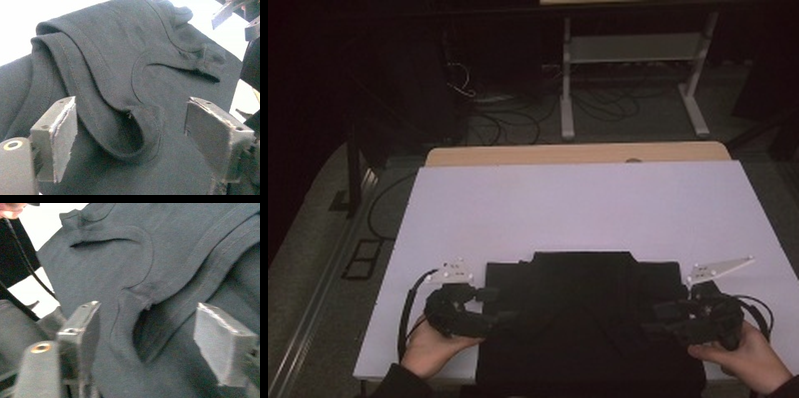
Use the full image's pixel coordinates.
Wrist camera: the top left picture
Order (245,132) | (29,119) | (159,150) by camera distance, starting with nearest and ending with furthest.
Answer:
(245,132) → (29,119) → (159,150)

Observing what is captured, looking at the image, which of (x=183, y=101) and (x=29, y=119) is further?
(x=183, y=101)

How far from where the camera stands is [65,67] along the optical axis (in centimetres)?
14.5

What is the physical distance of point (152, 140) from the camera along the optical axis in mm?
129

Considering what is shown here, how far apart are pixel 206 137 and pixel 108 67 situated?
0.118m

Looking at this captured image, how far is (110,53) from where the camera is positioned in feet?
0.606

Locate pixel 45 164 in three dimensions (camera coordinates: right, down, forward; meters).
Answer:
(-0.033, 0.027, 0.067)

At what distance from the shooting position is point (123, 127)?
0.550 feet

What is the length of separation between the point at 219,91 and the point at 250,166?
0.225 m

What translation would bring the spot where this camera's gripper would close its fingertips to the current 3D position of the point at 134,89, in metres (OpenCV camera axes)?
(0.004, -0.016, 0.083)

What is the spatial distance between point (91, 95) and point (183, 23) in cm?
26.1

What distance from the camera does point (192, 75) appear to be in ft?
0.883

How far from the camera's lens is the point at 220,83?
0.287 m

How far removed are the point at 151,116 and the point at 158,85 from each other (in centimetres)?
9.5

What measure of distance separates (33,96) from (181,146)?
15.1 cm

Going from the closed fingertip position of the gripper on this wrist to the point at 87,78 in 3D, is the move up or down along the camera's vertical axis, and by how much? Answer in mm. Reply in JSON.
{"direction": "up", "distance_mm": 25}

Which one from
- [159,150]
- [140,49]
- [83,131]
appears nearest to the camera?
[83,131]

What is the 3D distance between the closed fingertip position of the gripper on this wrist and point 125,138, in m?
0.061

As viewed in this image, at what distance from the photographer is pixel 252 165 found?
2.73 inches

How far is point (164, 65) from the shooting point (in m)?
0.251

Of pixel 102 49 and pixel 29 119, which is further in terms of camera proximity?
pixel 102 49

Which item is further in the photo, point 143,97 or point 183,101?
point 183,101

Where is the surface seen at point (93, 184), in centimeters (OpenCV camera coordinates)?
(-2.8, 6.8, 13.5)

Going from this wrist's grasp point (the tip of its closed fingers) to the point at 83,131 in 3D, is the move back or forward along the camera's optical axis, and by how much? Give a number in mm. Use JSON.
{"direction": "forward", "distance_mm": 40}

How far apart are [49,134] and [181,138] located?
160 mm

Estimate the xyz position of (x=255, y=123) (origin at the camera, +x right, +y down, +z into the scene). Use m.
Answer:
(0.333, 0.068, 0.493)

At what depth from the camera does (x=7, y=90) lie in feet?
0.449
